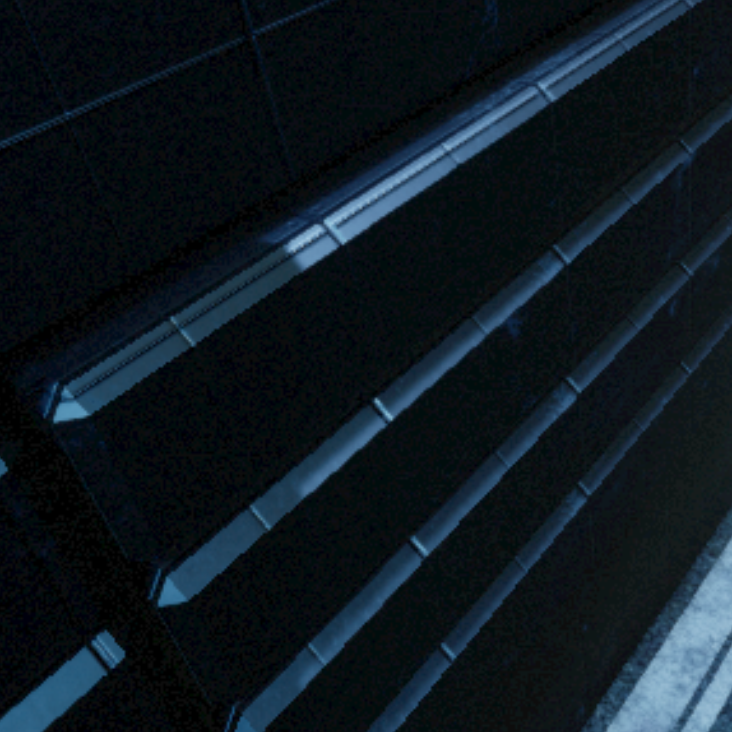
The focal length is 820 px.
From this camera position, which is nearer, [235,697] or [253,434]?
[253,434]

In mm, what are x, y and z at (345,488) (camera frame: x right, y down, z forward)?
(-84, 538, 3682)

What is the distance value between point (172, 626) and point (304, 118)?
205cm

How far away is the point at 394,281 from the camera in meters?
3.50

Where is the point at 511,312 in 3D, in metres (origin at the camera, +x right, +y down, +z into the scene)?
(0.77, -0.29, 4.24)

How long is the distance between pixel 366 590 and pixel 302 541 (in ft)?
2.41

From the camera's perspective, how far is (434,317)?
378 cm

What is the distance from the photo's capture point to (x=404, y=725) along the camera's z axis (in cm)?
466

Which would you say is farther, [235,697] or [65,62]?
[235,697]

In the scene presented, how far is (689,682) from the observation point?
756 cm

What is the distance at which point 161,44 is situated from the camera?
2661 millimetres

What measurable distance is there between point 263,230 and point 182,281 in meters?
0.41

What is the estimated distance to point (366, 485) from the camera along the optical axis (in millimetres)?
3782

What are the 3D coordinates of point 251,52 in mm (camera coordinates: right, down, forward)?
(-411, -1136, 2906)

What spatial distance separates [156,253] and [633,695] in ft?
21.8

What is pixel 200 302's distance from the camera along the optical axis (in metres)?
2.92

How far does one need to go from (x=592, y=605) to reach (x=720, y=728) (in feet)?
5.74

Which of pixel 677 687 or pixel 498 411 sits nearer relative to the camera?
pixel 498 411

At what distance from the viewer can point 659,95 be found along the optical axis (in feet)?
15.4

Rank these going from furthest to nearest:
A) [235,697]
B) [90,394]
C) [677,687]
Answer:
1. [677,687]
2. [235,697]
3. [90,394]

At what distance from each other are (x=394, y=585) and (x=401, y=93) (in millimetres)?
2410

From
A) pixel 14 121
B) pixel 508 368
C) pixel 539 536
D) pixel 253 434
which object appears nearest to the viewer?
pixel 14 121

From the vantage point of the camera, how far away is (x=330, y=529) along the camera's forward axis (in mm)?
3690
